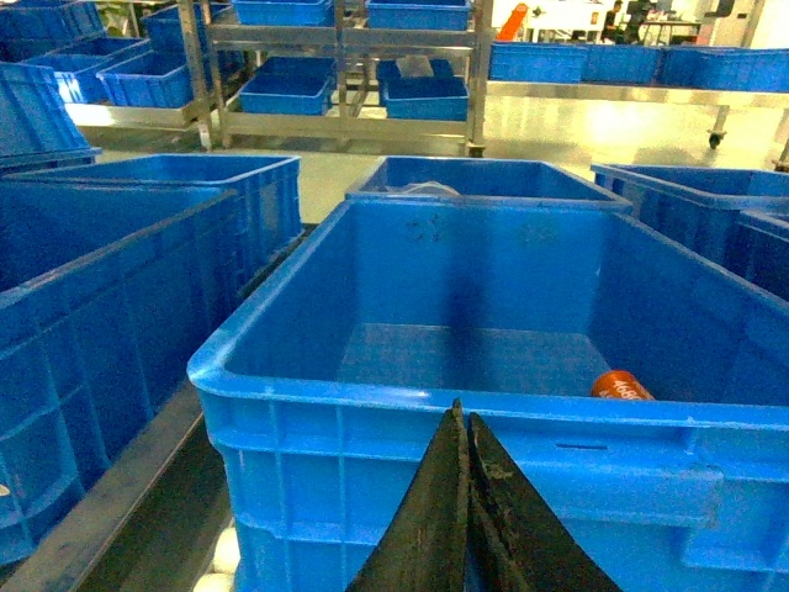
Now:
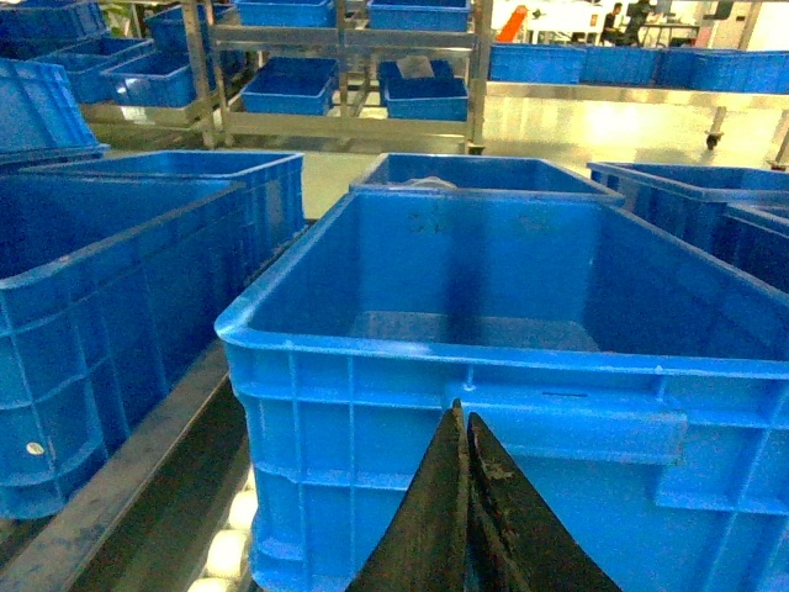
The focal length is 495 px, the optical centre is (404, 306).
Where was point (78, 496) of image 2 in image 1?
[47, 540]
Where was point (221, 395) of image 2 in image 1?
hidden
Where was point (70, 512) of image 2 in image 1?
[38, 559]
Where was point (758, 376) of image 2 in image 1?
out of view
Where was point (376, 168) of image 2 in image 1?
[374, 173]
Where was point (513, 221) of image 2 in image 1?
[516, 230]
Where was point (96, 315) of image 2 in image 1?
[70, 340]
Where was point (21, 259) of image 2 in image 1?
[5, 270]
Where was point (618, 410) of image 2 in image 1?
[643, 465]
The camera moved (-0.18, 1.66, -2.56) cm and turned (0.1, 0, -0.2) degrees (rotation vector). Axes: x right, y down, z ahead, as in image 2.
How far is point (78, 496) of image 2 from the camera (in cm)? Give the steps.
Same point in image 1: (47, 540)
Lens distortion: small
Corrected for the turn = (47, 540) rotated by (-0.1, 0, 0.2) degrees = (46, 540)
Shift in y = 540 - 496 = 44 px
Pixels from centre = 540 - 306 = 234 px
Depth = (focal length · move down - pixels from centre · move ahead) / shift = (495 · 1.66 - 234 · (-2.56)) / 44 = (821.7 - (-599.04)) / 44 = 1420.74 / 44 = 32.3 cm
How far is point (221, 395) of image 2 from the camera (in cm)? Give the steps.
Same point in image 1: hidden, so can't triangulate
Depth by eye ≈ 44.6 cm
